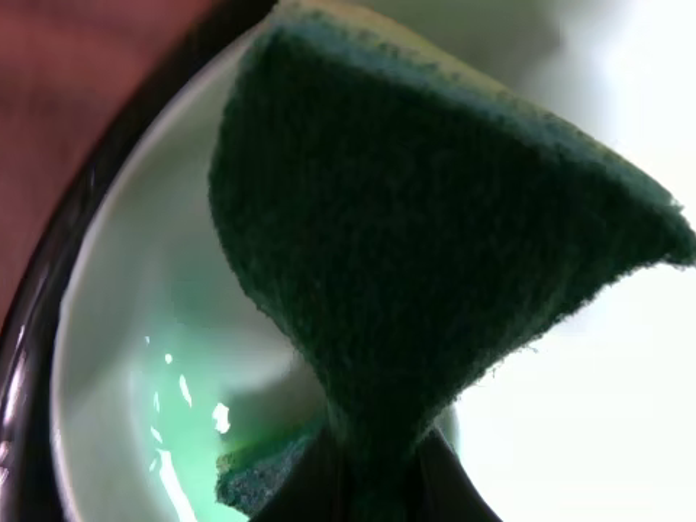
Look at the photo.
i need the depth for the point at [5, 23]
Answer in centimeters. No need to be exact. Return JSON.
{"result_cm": 9}
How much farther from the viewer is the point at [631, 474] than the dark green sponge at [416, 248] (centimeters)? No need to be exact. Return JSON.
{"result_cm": 6}
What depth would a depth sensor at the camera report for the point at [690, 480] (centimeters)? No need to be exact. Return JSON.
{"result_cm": 13}
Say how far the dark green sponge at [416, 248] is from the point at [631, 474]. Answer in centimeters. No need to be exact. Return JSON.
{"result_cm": 11}
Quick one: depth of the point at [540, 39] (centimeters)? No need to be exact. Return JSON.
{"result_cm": 10}
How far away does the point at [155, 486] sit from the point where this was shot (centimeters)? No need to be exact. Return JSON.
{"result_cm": 12}
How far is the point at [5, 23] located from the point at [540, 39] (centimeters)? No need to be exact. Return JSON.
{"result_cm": 11}
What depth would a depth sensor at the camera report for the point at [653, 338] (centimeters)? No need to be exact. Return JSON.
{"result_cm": 12}
